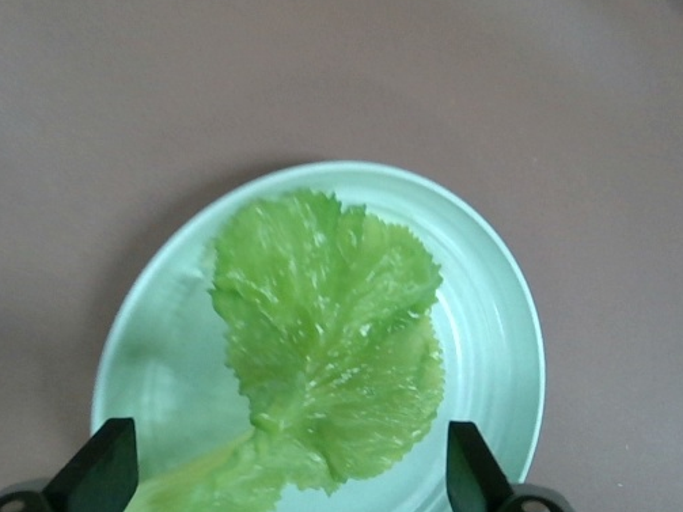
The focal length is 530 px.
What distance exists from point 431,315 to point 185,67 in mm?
153

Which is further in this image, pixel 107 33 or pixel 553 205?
pixel 553 205

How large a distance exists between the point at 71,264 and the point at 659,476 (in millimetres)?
349

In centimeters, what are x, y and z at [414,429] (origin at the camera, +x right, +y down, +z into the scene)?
(3.3, 7.8, 23.6)

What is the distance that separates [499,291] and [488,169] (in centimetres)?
6.5

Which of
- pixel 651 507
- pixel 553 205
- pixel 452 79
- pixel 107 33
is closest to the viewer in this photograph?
pixel 107 33

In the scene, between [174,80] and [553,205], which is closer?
[174,80]

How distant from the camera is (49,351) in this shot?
0.196m

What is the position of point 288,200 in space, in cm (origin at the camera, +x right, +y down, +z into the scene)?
(-2.1, -2.2, 20.9)

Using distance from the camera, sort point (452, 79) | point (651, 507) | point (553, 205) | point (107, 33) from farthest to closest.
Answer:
1. point (651, 507)
2. point (553, 205)
3. point (452, 79)
4. point (107, 33)

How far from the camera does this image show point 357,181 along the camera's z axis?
0.216m

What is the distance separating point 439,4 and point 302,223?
13.4 centimetres

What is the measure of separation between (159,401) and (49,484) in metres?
0.084

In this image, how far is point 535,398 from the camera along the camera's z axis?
9.94 inches

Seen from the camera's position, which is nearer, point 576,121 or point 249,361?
point 249,361

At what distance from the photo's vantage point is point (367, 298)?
224 millimetres

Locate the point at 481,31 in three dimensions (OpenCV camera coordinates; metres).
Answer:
(0.070, -0.113, 0.266)

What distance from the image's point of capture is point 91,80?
198 mm

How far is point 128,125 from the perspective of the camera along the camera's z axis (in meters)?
0.204

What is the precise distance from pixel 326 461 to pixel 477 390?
0.084 m

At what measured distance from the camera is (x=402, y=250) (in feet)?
0.751

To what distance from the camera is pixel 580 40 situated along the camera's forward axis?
11.44 inches

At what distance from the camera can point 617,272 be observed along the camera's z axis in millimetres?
307
